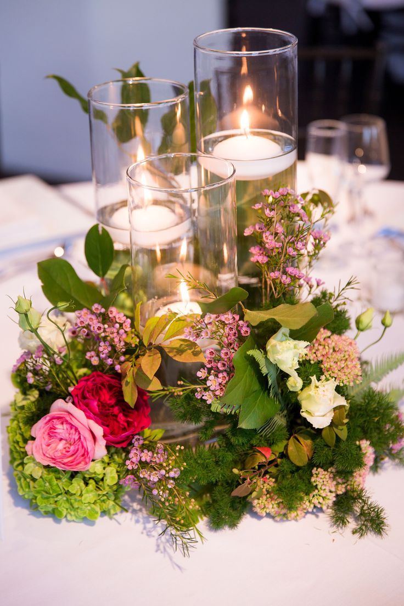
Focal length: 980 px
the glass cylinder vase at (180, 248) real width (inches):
3.6
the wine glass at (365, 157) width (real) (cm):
6.5
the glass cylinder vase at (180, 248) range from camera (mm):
855
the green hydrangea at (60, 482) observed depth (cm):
87.0
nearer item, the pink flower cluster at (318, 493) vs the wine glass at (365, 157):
pink flower cluster
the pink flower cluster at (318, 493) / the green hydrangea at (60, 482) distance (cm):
23.0
